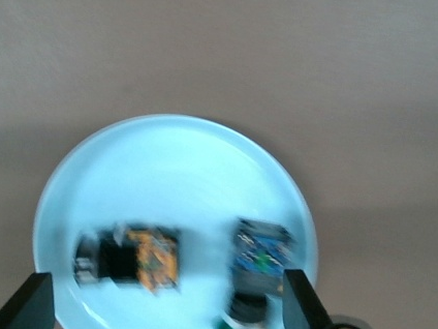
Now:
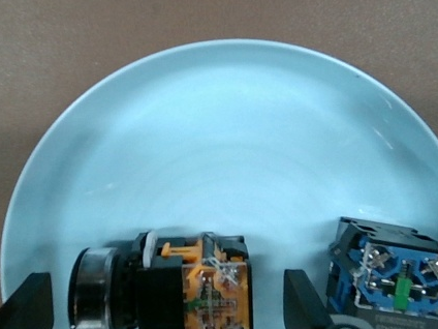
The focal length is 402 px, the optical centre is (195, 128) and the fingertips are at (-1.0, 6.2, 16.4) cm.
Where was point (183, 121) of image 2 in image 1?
[142, 158]
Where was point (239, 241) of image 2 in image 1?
[173, 229]
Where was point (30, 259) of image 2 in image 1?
[51, 239]
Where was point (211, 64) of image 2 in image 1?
[158, 127]
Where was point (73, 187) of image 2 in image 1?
[77, 197]
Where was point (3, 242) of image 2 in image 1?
[36, 230]
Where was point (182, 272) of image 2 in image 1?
[138, 248]
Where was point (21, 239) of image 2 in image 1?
[46, 227]
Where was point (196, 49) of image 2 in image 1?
[148, 120]
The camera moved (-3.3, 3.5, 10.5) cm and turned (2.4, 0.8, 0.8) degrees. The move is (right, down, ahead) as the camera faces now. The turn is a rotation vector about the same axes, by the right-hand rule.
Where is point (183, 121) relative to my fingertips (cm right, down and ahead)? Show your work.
Same point in image 1: (142, 158)
Lens distortion: small
Without the rotation = (142, 158) rotated by (-2.4, -0.8, -0.8) degrees = (137, 176)
Parallax in y = 176 − 121 = 55 px
Pixels from centre = 176 − 128 = 48 px
Depth = (focal length × move down − pixels from centre × move ahead) ÷ parallax = (402 × 3.5 − 48 × 10.5) ÷ 55 = (1407 − 504) ÷ 55 = 903 ÷ 55 = 16.4 cm
Right of the camera = (x − centre x) × depth ÷ focal length = (183 − 195) × 16.4 ÷ 402 = -0.5 cm
Down from the camera = (y − centre y) × depth ÷ focal length = (121 − 128) × 16.4 ÷ 402 = -0.3 cm
From the fingertips = (right, down, depth) − fingertips = (-0.5, -0.3, 16.4) − (-1.0, 6.2, 16.4) = (0.5, -6.5, 0.0) cm
Would closing now pinch that exact spot? no
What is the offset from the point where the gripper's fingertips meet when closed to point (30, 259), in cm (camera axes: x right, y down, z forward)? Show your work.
Same point in image 1: (51, 239)
Lens distortion: small, but the point shifts too little to triangulate reliably
Depth by eye ≈ 16.2 cm
Right of the camera = (x − centre x) × depth ÷ focal length = (30 − 195) × 16.2 ÷ 402 = -6.6 cm
Down from the camera = (y − centre y) × depth ÷ focal length = (259 − 128) × 16.2 ÷ 402 = 5.3 cm
From the fingertips = (right, down, depth) − fingertips = (-6.6, 5.3, 16.2) − (-1.0, 6.2, 16.4) = (-5.6, -0.9, -0.2) cm
Would closing now pinch that exact spot? no
